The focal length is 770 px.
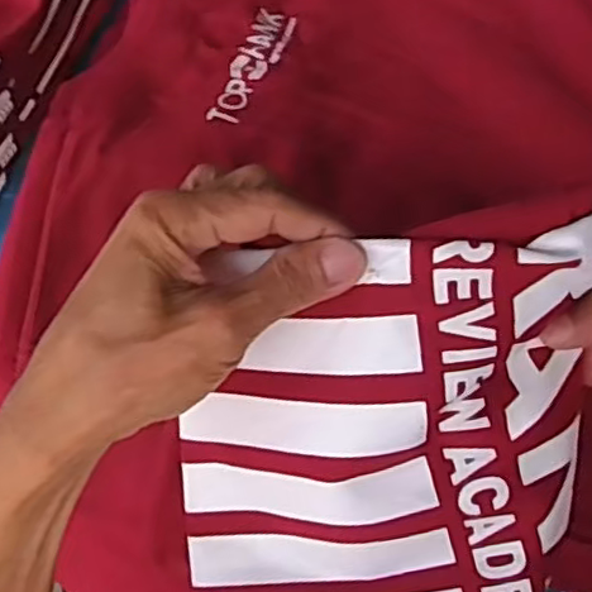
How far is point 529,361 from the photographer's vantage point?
0.329 m

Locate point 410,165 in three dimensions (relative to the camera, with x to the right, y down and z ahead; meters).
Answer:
(0.078, -0.088, 0.521)

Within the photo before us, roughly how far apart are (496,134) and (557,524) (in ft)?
0.945

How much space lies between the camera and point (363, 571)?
13.61 inches

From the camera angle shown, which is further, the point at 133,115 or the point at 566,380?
the point at 133,115

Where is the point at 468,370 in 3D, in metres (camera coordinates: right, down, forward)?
(0.070, 0.030, 0.303)

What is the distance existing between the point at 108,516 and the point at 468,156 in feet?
1.067

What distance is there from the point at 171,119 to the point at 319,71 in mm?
115

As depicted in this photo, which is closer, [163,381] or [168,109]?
[163,381]

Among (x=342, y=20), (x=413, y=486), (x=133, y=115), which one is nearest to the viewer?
(x=413, y=486)

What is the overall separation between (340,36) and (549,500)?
0.383 m

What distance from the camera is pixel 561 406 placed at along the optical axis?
0.339 meters

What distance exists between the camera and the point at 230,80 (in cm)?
53.1

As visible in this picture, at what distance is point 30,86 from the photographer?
0.538m

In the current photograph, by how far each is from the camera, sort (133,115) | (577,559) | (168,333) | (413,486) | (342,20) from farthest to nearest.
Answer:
(342,20)
(133,115)
(577,559)
(413,486)
(168,333)

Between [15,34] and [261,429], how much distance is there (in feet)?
1.057

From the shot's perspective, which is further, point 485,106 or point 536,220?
point 485,106

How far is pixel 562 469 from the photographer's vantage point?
1.107 feet

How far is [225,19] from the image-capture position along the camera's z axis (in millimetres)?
557

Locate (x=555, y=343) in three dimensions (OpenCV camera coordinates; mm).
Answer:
(114, 21, 329)

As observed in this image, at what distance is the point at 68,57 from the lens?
0.571 m

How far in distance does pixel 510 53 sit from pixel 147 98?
0.876 feet

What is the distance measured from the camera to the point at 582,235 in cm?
29.1
